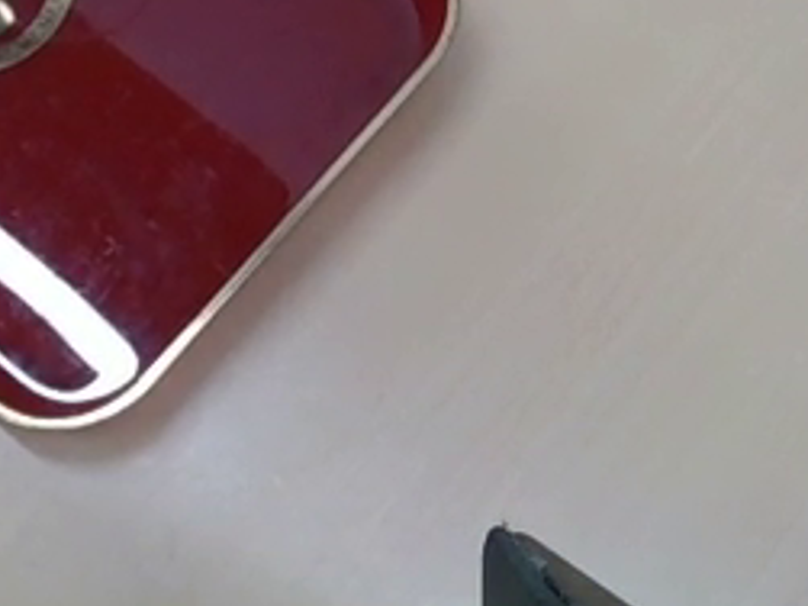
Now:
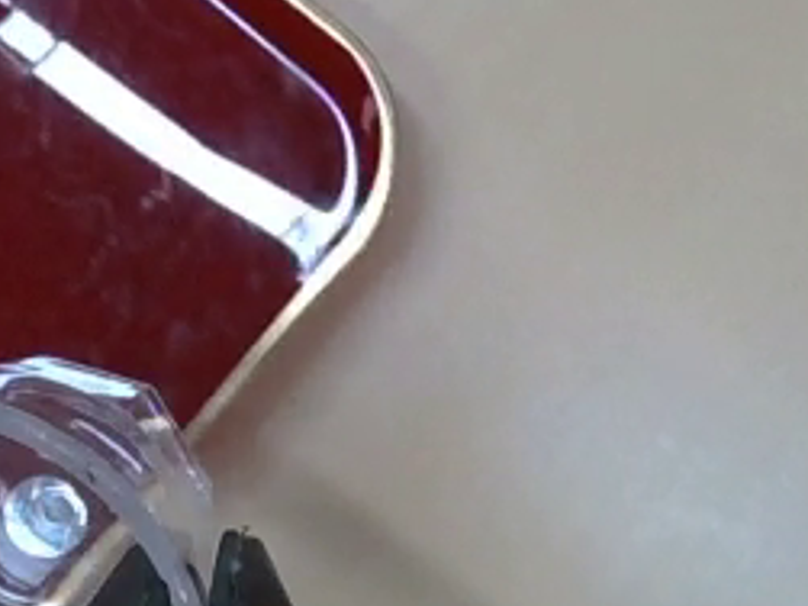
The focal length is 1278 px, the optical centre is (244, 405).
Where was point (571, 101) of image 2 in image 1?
[578, 2]
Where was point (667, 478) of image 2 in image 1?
[663, 271]
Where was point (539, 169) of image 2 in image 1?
[555, 48]
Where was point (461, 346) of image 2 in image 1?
[500, 174]
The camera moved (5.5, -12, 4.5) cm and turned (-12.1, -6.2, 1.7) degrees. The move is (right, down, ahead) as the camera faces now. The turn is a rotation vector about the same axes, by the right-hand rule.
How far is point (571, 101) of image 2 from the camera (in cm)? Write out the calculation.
Same point in image 1: (578, 2)
Lens distortion: small
With the camera's turn undone = (578, 2) rotated by (12.1, 6.2, -1.7) degrees = (755, -358)
Shift in y = -358 - 101 = -459 px
Pixels from centre = -358 - 405 = -763 px
Depth = (focal length * move down - pixels from centre * move ahead) / shift = (1278 * (-12) - (-763) * 4.5) / (-459) = (-15336 - (-3433.5)) / (-459) = -11902.5 / (-459) = 25.9 cm
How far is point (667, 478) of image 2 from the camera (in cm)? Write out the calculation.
Same point in image 1: (663, 271)
Lens distortion: small
With the camera's turn undone = (663, 271) rotated by (12.1, 6.2, -1.7) degrees = (839, -41)
Shift in y = -41 - 478 = -519 px
Pixels from centre = -41 - 405 = -446 px
Depth = (focal length * move down - pixels from centre * move ahead) / shift = (1278 * (-12) - (-446) * 4.5) / (-519) = (-15336 - (-2007)) / (-519) = -13329 / (-519) = 25.7 cm
